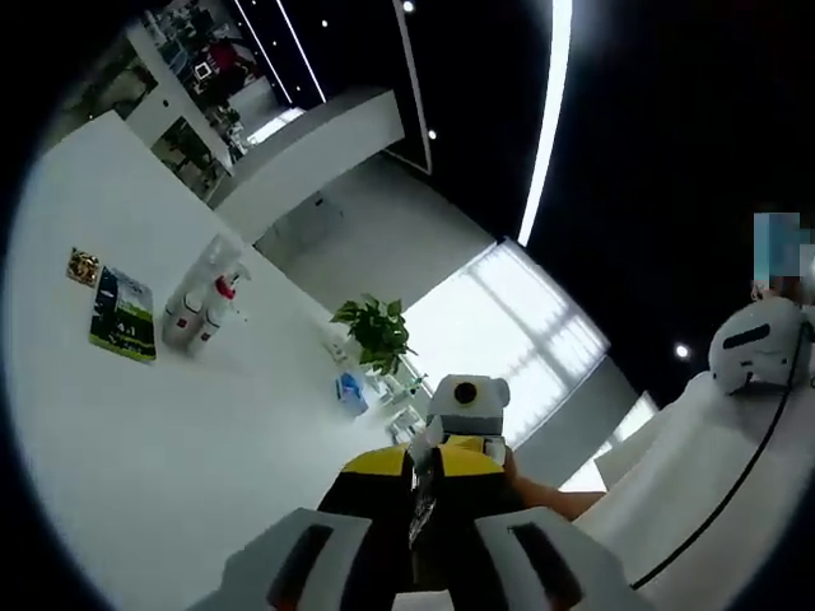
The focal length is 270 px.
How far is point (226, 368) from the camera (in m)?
0.396
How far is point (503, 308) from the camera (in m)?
2.602
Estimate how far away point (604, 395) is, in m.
2.200
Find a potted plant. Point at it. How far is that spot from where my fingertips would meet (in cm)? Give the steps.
Where the fingertips would meet: pixel (413, 426), depth ≈ 12.4 cm
Potted plant: pixel (375, 323), depth ≈ 114.2 cm
Ahead = object depth − fingertip depth = 114.2 − 12.4 = 101.8 cm
Right of the fingertips ≈ -18.5 cm
Down from the fingertips ≈ -4.6 cm
Total distance = √(ahead² + right² + down²) = √(101.8² + (-18.5)² + (-4.6)²) = 103.6 cm
